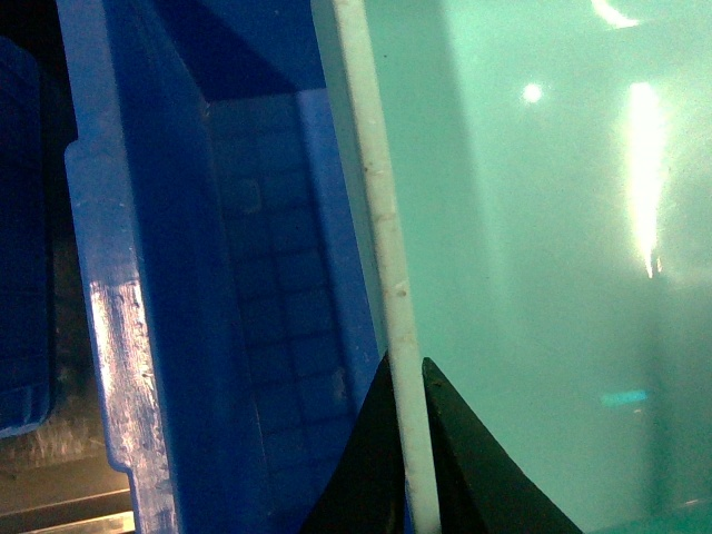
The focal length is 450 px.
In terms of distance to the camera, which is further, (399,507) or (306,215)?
(306,215)

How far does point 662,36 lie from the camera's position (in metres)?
0.173

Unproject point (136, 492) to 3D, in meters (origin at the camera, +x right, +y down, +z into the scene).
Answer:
(-0.073, 0.069, 0.145)

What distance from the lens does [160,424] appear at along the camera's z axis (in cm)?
14.7

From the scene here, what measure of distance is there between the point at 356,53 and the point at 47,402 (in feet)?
1.637

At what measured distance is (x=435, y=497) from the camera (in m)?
0.074

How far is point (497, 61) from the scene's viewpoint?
166 mm

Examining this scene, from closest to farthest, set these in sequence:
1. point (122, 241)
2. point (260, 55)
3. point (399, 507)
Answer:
point (399, 507)
point (122, 241)
point (260, 55)

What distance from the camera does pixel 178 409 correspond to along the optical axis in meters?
0.161

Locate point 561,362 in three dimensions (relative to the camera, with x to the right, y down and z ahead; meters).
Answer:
(0.075, 0.032, 0.171)

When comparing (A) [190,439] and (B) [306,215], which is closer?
(A) [190,439]

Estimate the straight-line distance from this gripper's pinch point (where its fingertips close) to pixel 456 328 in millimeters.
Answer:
68

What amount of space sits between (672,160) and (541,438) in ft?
0.394

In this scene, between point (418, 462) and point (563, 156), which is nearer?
point (418, 462)

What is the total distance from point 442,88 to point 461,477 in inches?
5.47

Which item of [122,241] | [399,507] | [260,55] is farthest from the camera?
[260,55]

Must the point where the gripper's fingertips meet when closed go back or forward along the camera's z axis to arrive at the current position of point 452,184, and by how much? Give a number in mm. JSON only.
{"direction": "forward", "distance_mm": 63}

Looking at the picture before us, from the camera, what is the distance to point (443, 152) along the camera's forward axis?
0.163 meters

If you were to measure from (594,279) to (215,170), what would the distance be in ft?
0.880

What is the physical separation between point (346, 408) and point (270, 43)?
9.97 inches

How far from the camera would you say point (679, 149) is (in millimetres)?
175

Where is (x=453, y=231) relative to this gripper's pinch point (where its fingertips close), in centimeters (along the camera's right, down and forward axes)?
(2.4, -3.9, 6.3)

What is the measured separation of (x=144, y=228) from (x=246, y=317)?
172 millimetres

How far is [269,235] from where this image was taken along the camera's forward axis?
334 millimetres

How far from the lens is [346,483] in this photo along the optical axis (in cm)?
6.5

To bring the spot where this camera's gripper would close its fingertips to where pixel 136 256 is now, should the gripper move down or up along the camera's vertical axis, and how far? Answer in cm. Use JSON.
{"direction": "up", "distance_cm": 3.0}

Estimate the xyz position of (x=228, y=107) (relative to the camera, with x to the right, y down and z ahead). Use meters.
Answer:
(-0.102, -0.130, 0.341)
